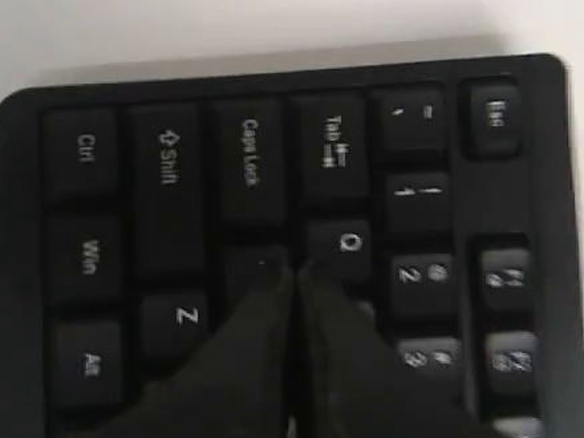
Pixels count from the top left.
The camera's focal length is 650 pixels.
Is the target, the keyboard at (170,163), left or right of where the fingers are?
left
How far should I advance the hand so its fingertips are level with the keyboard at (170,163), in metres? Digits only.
0.040
